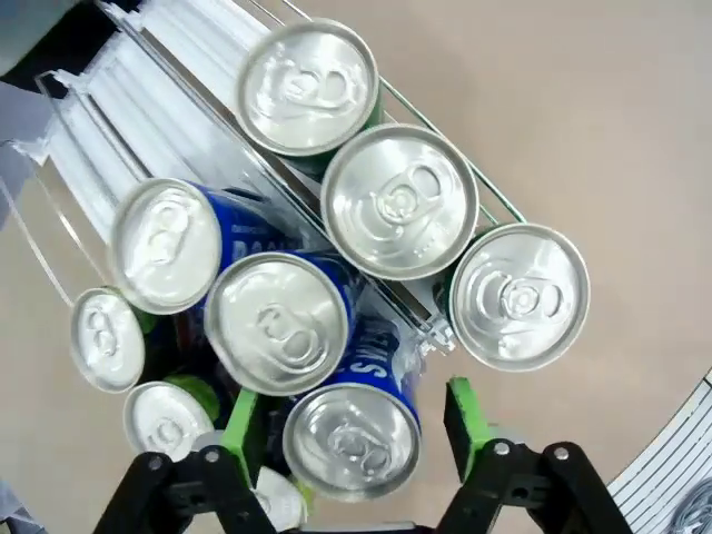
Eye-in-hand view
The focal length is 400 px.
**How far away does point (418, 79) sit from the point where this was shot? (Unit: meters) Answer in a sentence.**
As far as I can tell, point (418, 79) is 0.26 meters from the camera.

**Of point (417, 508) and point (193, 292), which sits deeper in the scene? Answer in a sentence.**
Comparing point (193, 292) and point (417, 508), the more distant object is point (417, 508).

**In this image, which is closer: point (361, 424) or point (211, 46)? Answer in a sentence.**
The nearer to the camera, of point (361, 424) and point (211, 46), is point (361, 424).

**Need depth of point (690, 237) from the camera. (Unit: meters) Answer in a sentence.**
Point (690, 237) appears at a camera distance of 0.25 meters.

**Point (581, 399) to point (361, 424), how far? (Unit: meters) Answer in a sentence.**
The straight-line distance between point (581, 399) and point (361, 424) is 0.23 meters.

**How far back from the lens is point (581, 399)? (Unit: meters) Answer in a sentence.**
The scene depth at point (581, 399) is 0.27 meters.

